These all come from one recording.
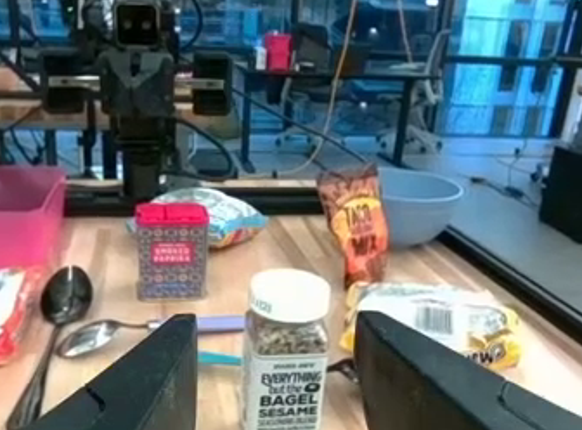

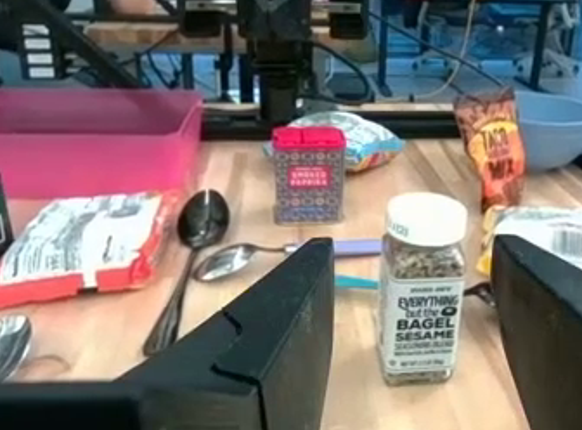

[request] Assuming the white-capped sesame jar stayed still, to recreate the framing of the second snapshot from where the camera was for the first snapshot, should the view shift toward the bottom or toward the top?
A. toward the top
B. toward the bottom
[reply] B.
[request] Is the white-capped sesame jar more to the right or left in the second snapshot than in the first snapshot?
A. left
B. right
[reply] B.
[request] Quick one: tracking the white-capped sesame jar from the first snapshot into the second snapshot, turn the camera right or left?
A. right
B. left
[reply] A.
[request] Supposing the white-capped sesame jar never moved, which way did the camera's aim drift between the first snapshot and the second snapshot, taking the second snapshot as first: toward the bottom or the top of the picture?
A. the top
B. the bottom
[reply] A.
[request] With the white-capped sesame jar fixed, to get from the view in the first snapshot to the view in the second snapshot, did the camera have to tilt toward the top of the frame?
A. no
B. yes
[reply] A.
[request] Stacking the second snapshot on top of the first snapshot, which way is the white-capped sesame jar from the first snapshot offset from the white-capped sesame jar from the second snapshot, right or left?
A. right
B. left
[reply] B.
